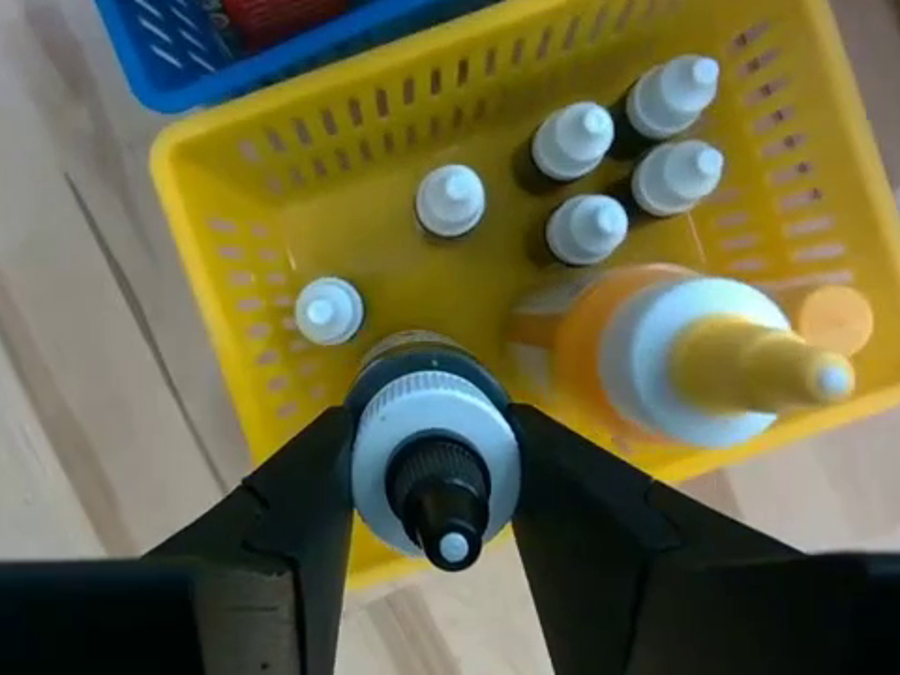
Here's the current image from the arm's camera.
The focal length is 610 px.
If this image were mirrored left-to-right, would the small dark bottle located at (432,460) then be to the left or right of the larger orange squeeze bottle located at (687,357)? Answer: right
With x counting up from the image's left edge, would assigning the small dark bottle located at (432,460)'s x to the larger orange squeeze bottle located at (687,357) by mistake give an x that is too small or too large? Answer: too small
